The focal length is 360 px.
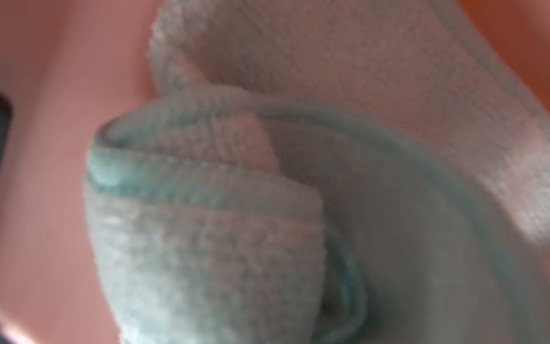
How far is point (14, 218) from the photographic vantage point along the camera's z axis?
0.078 meters

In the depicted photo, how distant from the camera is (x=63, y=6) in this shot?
62 millimetres

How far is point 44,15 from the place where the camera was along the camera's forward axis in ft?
0.199

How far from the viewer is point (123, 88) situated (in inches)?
3.05

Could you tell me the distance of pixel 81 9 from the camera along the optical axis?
2.52 inches

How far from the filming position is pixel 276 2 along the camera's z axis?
3.09 inches

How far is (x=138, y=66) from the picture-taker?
0.254ft

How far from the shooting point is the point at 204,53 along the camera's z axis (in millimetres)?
79

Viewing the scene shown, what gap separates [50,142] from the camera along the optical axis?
7.4 cm
